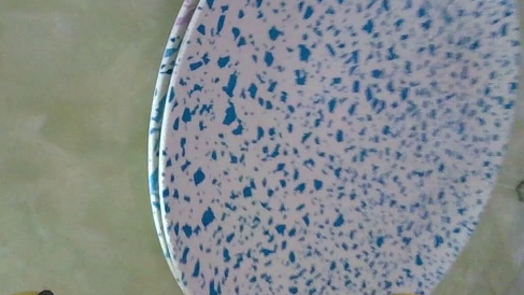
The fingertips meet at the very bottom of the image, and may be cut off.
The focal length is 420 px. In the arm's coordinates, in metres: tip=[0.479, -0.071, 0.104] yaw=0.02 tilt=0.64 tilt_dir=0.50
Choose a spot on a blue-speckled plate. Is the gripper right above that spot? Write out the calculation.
Blue-speckled plate: pixel (342, 114)
Going straight down, the gripper lands at: (99, 189)
Offset right in the image ≈ 0.113 m
Offset up in the image ≈ 0.025 m
Image right, in the arm's axes = (cos(yaw), sin(yaw)) = (cos(0.02), sin(0.02)) = (1.000, 0.020)
Image up, in the arm's axes = (-sin(yaw), cos(yaw)) = (-0.020, 1.000)
Move = offset right × image right + offset up × image up = 0.113 × (1.000, 0.020) + 0.025 × (-0.020, 1.000) = (0.113, 0.027) m
Target = tip + move = (0.479, -0.071) + (0.113, 0.027) = (0.592, -0.044) m
Distance to move = √(0.113² + 0.027²) = 0.116 m
Lined up (within 0.02 m)? 0.116 ≥ 0.02, so no
